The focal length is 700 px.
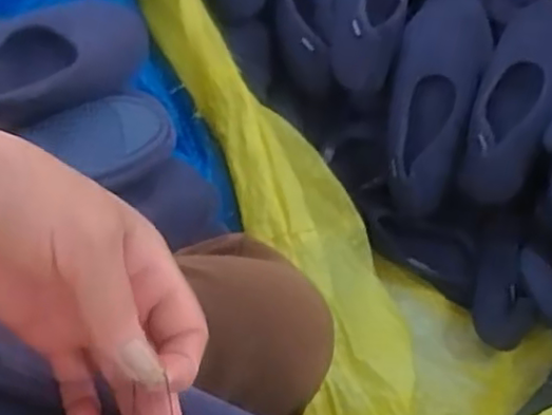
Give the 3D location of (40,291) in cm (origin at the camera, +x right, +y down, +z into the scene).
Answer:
(-9.7, 3.5, 28.5)

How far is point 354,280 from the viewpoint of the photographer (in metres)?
0.773

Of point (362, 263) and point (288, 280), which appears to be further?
point (362, 263)

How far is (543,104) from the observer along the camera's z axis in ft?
2.889

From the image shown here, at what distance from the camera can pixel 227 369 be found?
37.0cm

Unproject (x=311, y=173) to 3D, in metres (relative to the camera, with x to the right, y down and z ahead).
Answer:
(0.045, -0.042, 0.882)

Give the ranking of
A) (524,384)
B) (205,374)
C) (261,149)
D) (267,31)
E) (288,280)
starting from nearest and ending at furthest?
1. (205,374)
2. (288,280)
3. (261,149)
4. (524,384)
5. (267,31)

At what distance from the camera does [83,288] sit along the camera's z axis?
26.6 centimetres

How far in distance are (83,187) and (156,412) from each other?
0.332 ft

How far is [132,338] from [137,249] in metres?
0.039

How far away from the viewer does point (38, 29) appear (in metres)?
0.601

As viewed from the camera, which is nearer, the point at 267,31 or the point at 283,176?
the point at 283,176

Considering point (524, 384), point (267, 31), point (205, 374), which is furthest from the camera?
point (267, 31)

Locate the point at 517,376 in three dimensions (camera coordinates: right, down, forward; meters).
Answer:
(0.300, 0.211, 0.871)

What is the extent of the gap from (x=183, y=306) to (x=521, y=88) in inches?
28.29

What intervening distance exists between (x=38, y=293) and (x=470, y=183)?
28.31 inches

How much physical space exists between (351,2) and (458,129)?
0.210 metres

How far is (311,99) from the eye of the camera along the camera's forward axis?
94.2 cm

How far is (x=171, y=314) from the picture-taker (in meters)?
0.295

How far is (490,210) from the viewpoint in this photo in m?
0.900

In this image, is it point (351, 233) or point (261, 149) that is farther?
point (351, 233)

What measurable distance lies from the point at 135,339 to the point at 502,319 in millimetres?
681

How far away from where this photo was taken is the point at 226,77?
2.598ft
